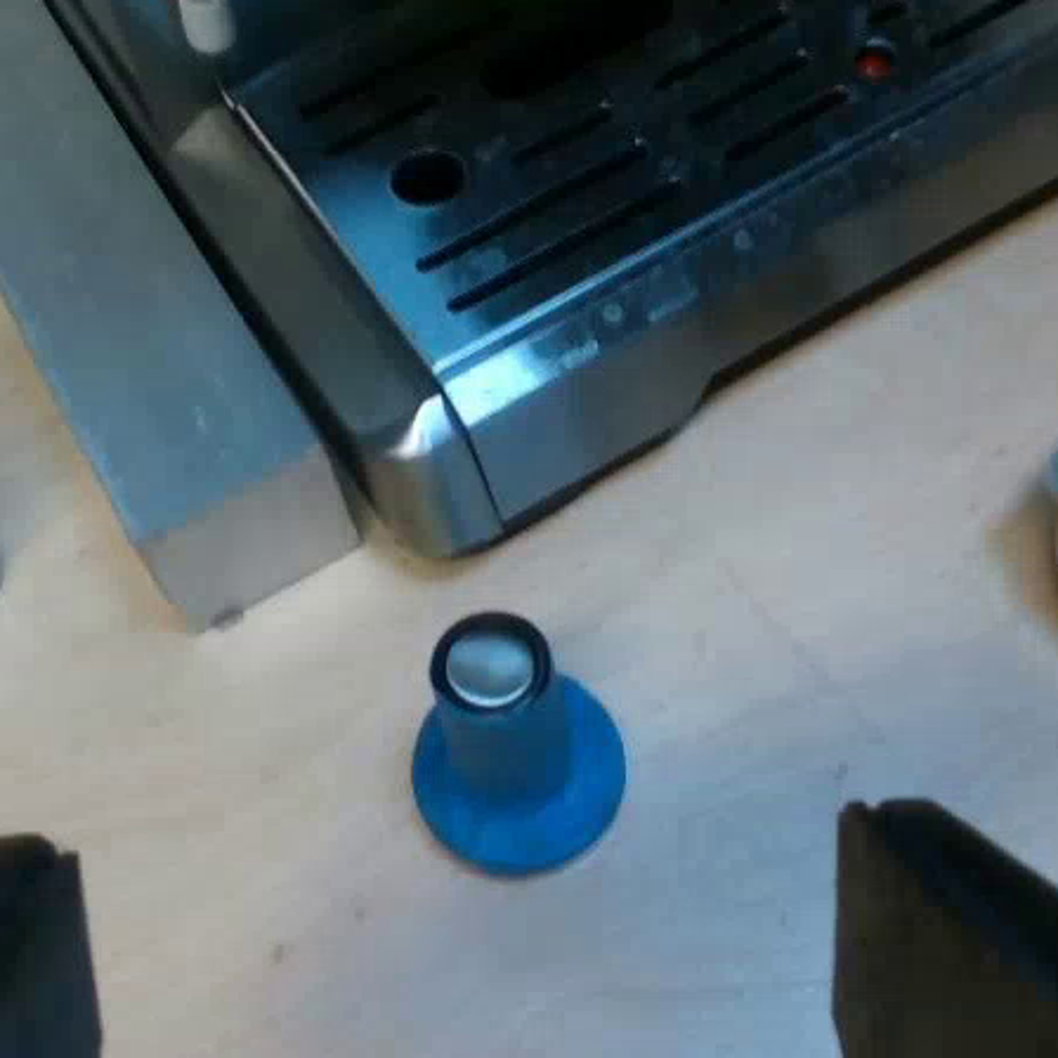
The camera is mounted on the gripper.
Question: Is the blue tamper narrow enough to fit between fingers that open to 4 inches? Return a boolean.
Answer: True

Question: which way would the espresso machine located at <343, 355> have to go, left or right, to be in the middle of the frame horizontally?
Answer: Right.

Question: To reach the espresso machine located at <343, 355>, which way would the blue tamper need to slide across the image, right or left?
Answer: Left.

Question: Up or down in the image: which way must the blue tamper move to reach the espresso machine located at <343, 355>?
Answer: Up.

